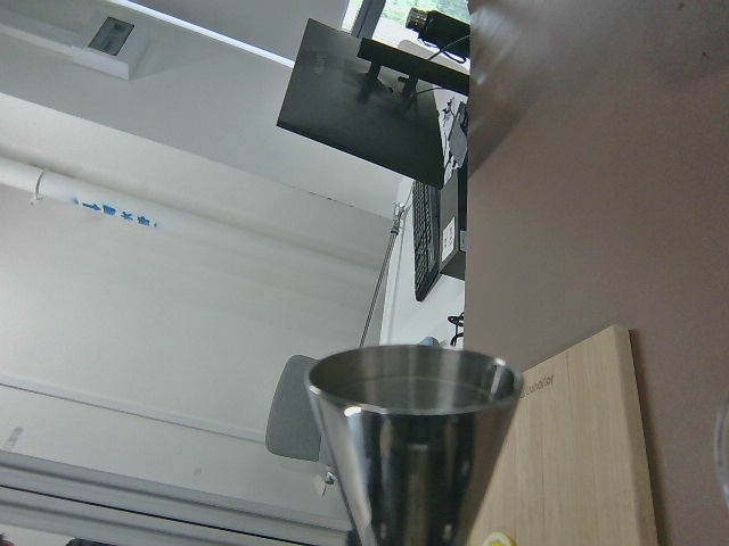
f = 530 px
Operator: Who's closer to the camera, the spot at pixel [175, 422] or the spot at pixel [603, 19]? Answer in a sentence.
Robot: Between the spot at pixel [603, 19] and the spot at pixel [175, 422], the nearer to the camera turns out to be the spot at pixel [603, 19].
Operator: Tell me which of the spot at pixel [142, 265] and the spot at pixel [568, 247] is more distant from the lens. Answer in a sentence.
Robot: Of the spot at pixel [142, 265] and the spot at pixel [568, 247], the camera is farther from the spot at pixel [142, 265].
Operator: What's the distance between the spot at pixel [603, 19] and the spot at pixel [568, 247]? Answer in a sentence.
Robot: Measured in 3D, the distance from the spot at pixel [603, 19] to the spot at pixel [568, 247] is 0.30 meters.
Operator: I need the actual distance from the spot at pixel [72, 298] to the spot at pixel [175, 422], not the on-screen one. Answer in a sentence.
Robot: As the crow flies, the spot at pixel [72, 298] to the spot at pixel [175, 422] is 0.77 meters.
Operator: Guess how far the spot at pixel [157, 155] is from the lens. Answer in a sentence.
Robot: From the viewpoint of this photo, the spot at pixel [157, 155] is 2.35 meters away.
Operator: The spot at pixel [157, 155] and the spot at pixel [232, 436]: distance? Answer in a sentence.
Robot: The segment joining the spot at pixel [157, 155] and the spot at pixel [232, 436] has a length of 1.32 meters.
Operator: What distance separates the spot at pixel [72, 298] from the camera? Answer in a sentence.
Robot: From where the picture was taken, the spot at pixel [72, 298] is about 2.49 meters away.
